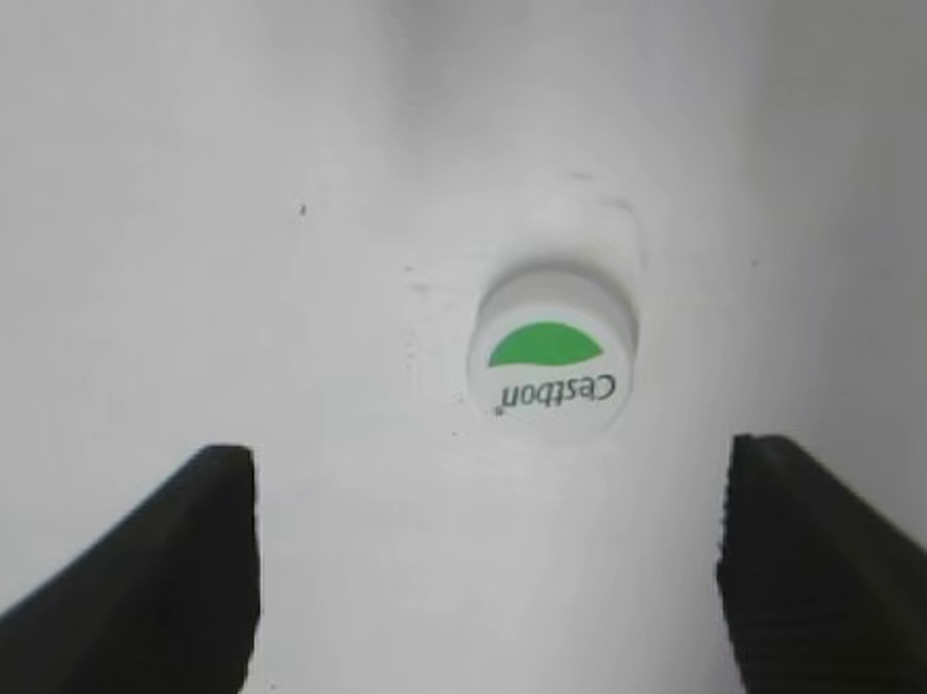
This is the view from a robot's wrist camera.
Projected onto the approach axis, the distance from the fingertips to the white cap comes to 6.3 cm.
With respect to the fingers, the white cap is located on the right.
